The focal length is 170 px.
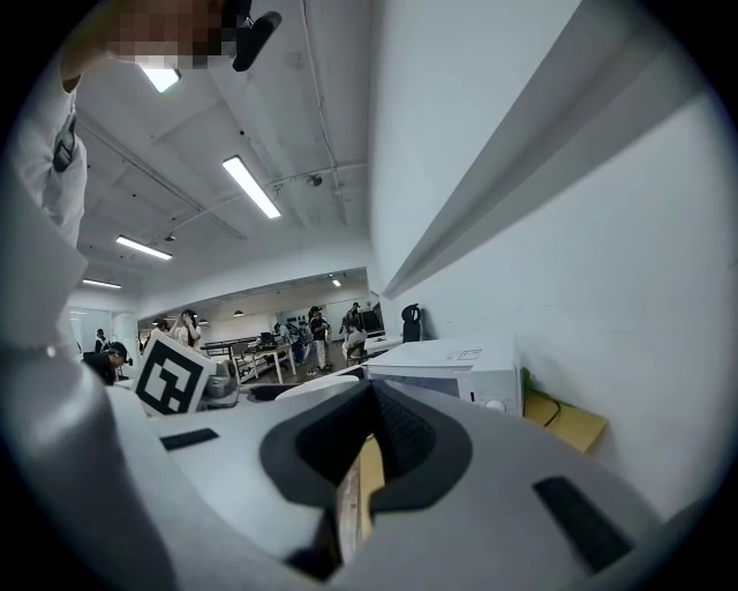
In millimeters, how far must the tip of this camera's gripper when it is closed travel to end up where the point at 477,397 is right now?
315

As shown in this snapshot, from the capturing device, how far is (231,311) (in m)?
4.625

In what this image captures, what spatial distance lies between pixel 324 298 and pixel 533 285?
4.930 meters

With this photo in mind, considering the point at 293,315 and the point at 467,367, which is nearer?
the point at 467,367

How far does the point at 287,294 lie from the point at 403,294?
12.728 ft

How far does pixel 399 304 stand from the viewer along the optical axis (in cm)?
268.6

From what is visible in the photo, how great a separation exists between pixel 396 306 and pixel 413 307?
1485 millimetres

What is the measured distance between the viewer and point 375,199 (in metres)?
2.140

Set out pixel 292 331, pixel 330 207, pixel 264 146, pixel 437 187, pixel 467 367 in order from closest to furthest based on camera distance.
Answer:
1. pixel 467 367
2. pixel 437 187
3. pixel 264 146
4. pixel 330 207
5. pixel 292 331

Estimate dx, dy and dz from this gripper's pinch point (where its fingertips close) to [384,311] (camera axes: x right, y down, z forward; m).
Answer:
(0.254, 0.306, 3.520)

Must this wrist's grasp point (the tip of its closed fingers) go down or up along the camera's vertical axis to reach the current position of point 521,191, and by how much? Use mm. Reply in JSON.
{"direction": "up", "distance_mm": 373}

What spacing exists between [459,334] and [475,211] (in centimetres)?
70.9

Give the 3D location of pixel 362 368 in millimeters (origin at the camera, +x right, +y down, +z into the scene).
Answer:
(-33, 243, 540)

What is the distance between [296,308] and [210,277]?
2469 mm

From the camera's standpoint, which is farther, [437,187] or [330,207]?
[330,207]

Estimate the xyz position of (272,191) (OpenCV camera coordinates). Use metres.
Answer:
(-1.526, -1.571, 2.227)

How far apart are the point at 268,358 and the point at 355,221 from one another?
442.0 cm

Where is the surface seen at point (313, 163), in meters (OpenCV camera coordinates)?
(-0.790, -1.730, 1.932)

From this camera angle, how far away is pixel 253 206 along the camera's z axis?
258.6 centimetres

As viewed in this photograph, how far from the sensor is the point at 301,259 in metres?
3.584

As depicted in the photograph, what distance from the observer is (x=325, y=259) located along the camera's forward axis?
142.04 inches

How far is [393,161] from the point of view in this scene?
1.053 metres

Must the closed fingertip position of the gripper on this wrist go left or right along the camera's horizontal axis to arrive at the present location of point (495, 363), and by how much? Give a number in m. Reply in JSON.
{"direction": "right", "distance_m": 0.248}

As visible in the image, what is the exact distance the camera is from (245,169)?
4.624ft

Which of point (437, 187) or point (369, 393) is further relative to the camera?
point (437, 187)

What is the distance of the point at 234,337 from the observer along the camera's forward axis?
14.775 feet

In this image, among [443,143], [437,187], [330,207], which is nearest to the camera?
[443,143]
